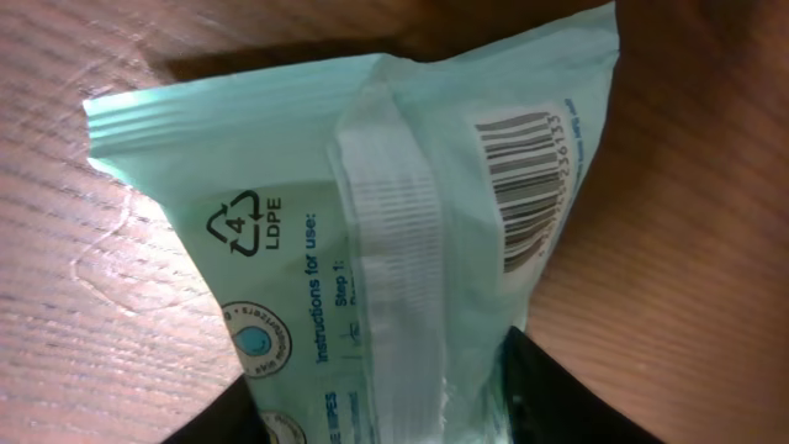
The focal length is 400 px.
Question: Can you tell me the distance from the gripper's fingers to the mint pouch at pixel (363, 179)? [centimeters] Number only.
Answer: 4.9

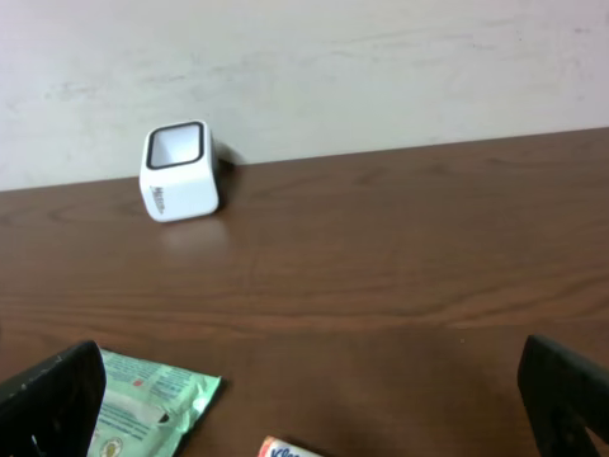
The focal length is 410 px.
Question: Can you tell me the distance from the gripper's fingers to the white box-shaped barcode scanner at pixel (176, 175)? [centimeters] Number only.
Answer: 41.7

